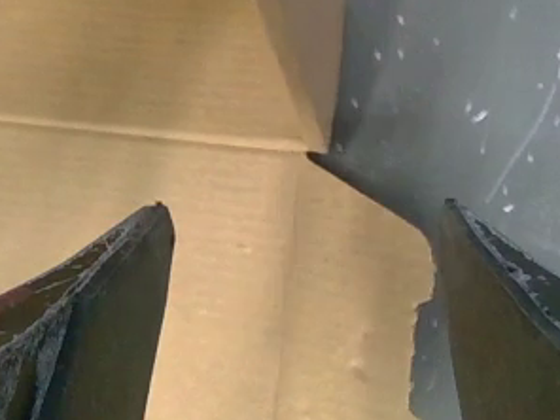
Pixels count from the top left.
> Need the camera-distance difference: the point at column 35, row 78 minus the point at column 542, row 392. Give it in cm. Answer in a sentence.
The gap is 15.1 cm.
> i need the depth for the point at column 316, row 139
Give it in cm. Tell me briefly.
Around 21.3 cm.
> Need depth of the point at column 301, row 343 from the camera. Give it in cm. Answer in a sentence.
I'd say 22.7 cm.
